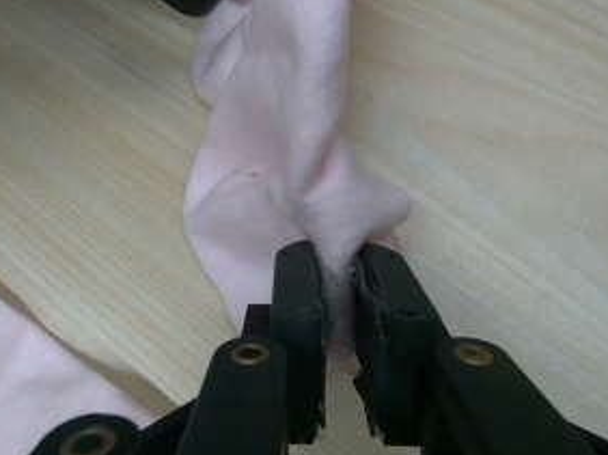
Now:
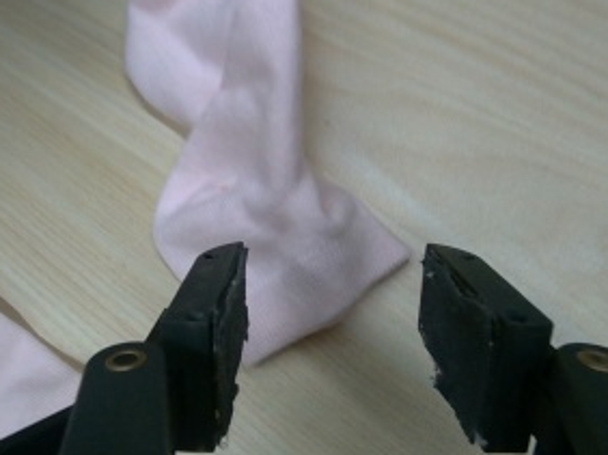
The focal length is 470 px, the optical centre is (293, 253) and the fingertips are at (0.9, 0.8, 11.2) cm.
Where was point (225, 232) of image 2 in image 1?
[258, 220]
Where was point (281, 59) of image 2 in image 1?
[310, 26]
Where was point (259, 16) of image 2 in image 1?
out of view
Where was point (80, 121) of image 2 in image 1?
[90, 90]
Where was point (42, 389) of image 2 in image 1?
[51, 388]
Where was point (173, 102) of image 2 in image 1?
[196, 70]
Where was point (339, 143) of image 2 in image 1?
[382, 119]
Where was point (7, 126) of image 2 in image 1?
[9, 94]
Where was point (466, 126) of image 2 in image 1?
[525, 102]
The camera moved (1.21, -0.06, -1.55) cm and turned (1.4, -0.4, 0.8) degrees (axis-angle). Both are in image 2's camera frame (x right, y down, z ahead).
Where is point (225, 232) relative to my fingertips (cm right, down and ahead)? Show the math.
Match in image 1: (258, 220)
Lens distortion: small
With the camera's turn undone = (258, 220) rotated by (-1.4, 0.4, -0.8) degrees = (261, 232)
Disparity in x = 261 − 225 = 36 px
Pixels from centre = 261 − 293 = -32 px
Depth = (focal length × move right − pixels from centre × move ahead) / disparity = (470 × 1.21 − (-32) × (-1.55)) / 36 = (568.7 − 49.6) / 36 = 519.1 / 36 = 14.4 cm
Right of the camera = (x − centre x) × depth / focal length = (225 − 293) × 14.4 / 470 = -2.1 cm
Down from the camera = (y − centre y) × depth / focal length = (232 − 253) × 14.4 / 470 = -0.6 cm
From the fingertips = (right, down, depth) − fingertips = (-2.1, -0.6, 14.4) − (0.9, 0.8, 11.2) = (-3.0, -1.4, 3.2) cm
Between the fingers? no
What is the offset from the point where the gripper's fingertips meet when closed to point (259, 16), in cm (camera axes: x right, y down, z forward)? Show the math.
Match in image 1: out of view, so can't triangulate
Depth by eye ≈ 15.2 cm
Right of the camera = (x − centre x) × depth / focal length = (259 − 293) × 15.2 / 470 = -1.1 cm
Down from the camera = (y − centre y) × depth / focal length = (16 − 253) × 15.2 / 470 = -7.7 cm
From the fingertips = (right, down, depth) − fingertips = (-1.1, -7.7, 15.2) − (0.9, 0.8, 11.2) = (-2.0, -8.5, 4.0) cm
Between the fingers? no
